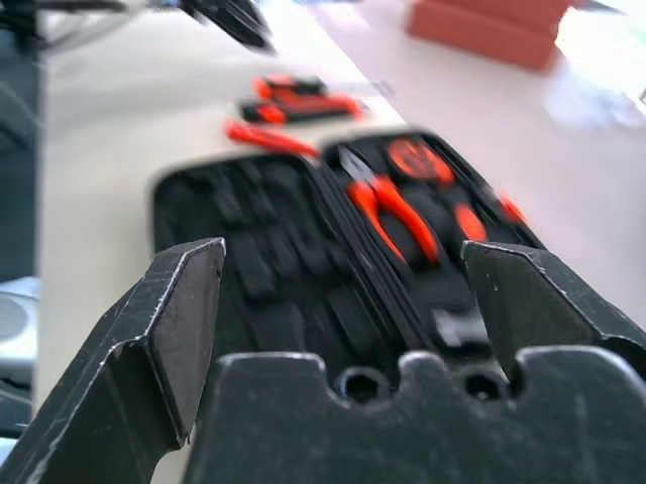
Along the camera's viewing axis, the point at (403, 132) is 0.413 m out.
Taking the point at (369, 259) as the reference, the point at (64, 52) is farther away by 0.211 m.
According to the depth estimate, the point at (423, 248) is 0.322 m from the camera.
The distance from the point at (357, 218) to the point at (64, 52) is 0.464 m.
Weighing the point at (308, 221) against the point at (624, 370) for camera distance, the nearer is the point at (624, 370).
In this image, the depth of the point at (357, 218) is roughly 0.329 m.
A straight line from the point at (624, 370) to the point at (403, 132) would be 0.389 m long.
